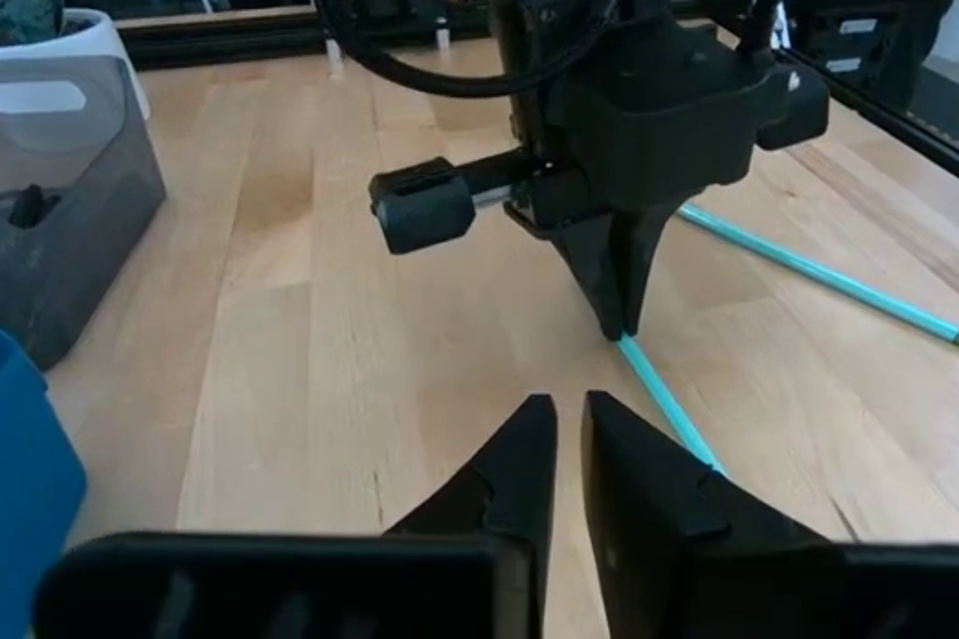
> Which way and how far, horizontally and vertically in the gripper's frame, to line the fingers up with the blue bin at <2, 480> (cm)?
16.7 cm left, then 5.4 cm down
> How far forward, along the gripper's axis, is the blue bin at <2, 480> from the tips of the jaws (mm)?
56 mm
